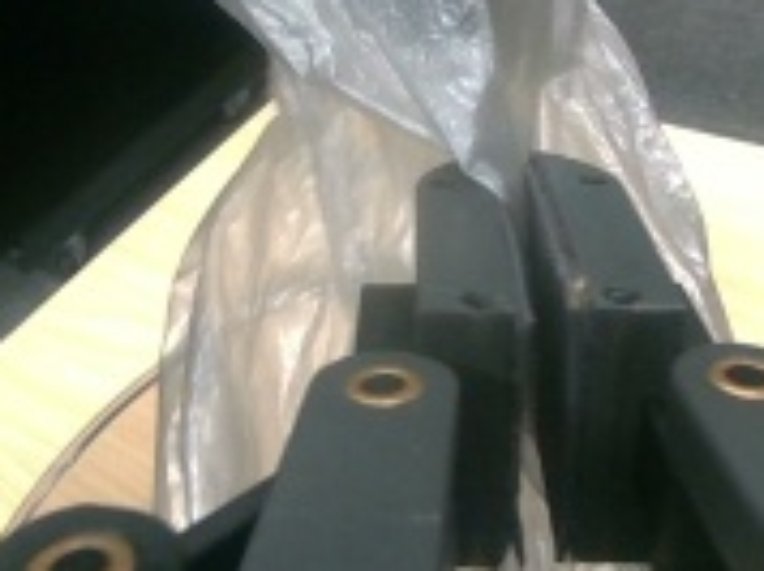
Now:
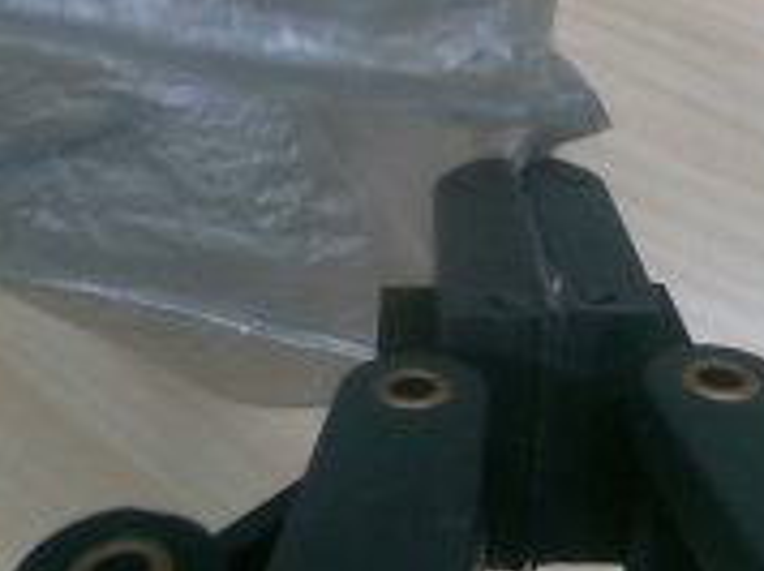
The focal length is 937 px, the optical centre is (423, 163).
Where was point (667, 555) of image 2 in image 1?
on the gripper
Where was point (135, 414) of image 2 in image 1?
out of view
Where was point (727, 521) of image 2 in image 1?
on the gripper
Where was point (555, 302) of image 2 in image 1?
on the gripper
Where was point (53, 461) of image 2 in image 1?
out of view
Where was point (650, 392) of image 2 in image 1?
on the gripper
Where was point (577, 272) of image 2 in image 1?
on the gripper
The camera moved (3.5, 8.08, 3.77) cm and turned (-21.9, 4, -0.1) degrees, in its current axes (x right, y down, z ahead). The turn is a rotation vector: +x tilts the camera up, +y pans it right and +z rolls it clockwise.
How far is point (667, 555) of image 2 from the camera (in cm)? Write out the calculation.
Match in image 1: it moves with the camera, so can't triangulate
Estimated depth ~ 7.1 cm
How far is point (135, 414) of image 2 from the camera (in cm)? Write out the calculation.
Match in image 1: out of view, so can't triangulate
Estimated depth ~ 26.1 cm
